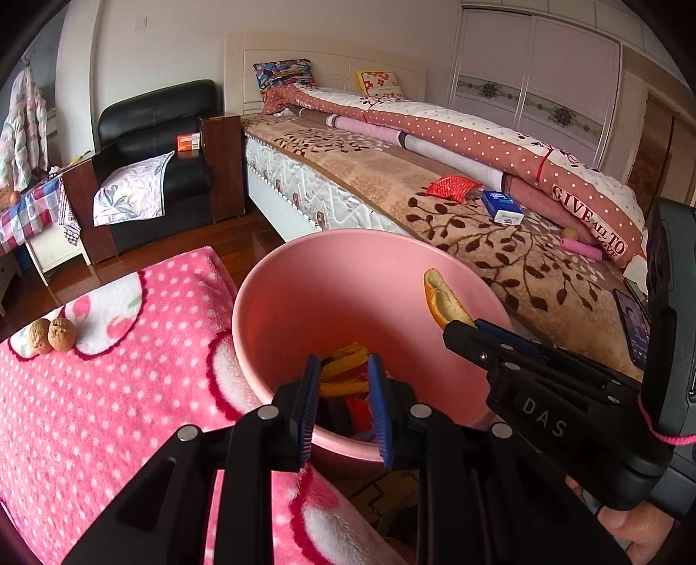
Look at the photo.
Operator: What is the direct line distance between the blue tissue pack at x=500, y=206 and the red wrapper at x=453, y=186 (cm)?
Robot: The distance is about 8.9 centimetres.
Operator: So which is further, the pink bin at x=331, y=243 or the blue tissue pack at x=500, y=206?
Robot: The blue tissue pack is further.
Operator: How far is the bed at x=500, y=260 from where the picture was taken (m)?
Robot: Looks like 0.323 metres.
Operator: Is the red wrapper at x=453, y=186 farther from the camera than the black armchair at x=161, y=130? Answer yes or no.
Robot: no
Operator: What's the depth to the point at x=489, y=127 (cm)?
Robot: I'd say 44.2 centimetres.
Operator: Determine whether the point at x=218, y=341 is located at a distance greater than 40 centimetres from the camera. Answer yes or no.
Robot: no
